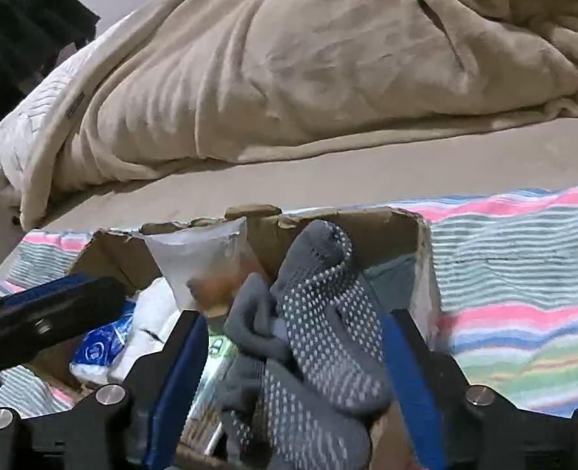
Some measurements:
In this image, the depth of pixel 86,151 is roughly 22.4 inches.
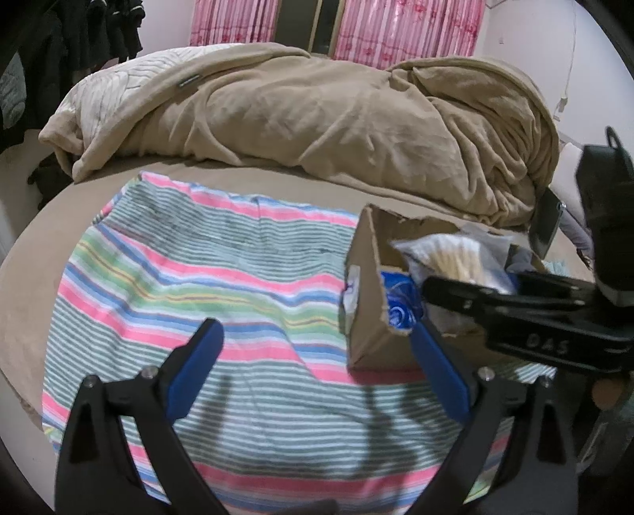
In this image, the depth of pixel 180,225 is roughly 8.6 inches.
